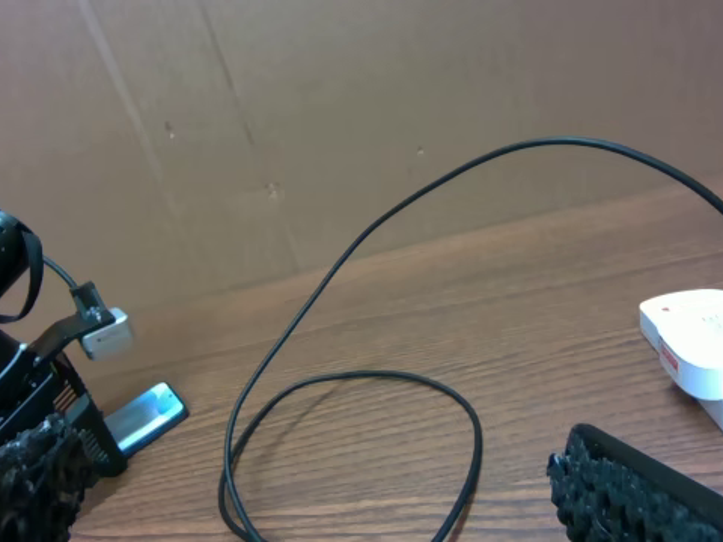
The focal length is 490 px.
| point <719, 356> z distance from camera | 11 in |
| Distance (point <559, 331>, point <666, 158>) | 12 in |
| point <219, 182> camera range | 24 in |
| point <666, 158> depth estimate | 22 in |
